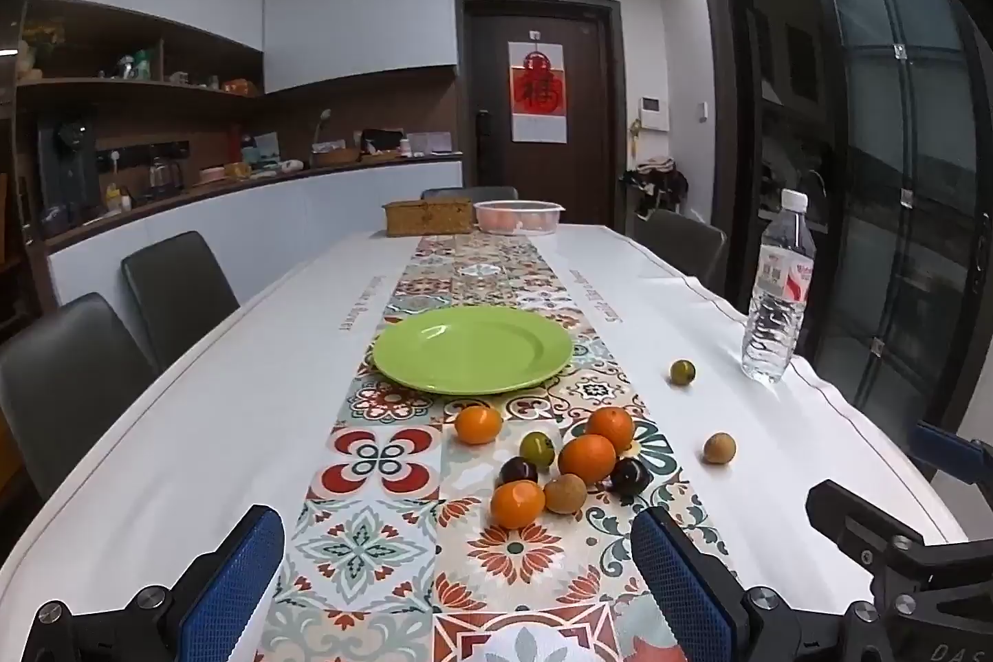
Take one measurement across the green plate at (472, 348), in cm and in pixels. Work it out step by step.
Real size ≈ 21.9 cm
Edge pixels: (370, 354), (574, 346)
Size in pixels = √((574 - 370)² + (354 - 346)²) = 204 px
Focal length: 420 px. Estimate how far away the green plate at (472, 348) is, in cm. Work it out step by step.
Distance = focal length · real size / size in pixels = 420 · 21.9 / 204 = 45.1 cm
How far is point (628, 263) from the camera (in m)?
0.848
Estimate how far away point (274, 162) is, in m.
2.051
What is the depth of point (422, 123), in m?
2.002
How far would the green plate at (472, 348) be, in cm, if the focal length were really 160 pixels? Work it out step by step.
Distance = focal length · real size / size in pixels = 160 · 21.9 / 204 = 17.2 cm
